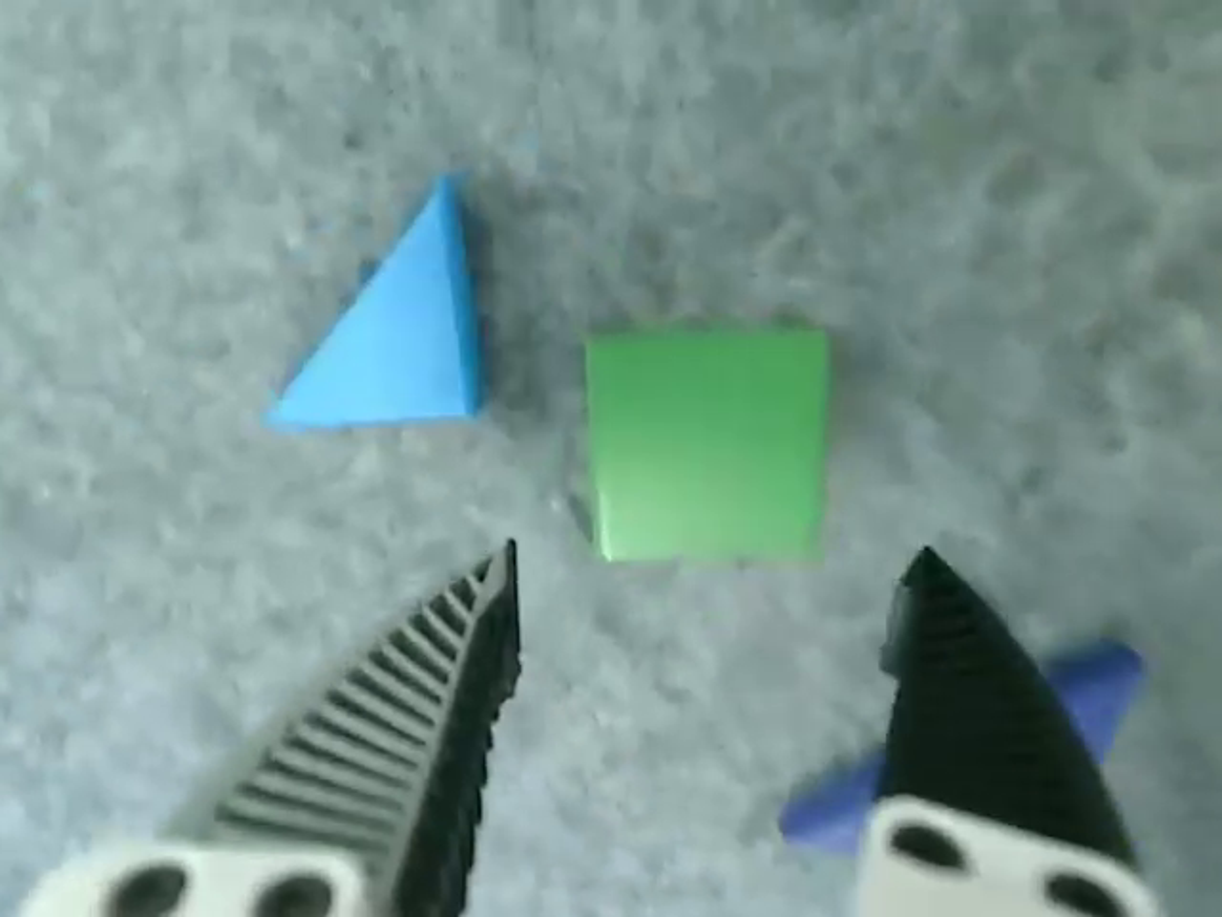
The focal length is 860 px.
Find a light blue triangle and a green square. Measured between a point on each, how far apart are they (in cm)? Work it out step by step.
Light blue triangle: pixel (396, 362), depth ≈ 13.0 cm
Green square: pixel (707, 419), depth ≈ 13.1 cm
Gap across the image ≈ 4.8 cm
Depth gap = 13.1 - 13.0 = 0.1 cm
Straight-line distance = √(gap across the image² + depth gap²) = √(4.8² + 0.1²) = 4.8 cm
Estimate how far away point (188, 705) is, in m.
0.162
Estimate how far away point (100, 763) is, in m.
0.168
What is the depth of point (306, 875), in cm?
7.1
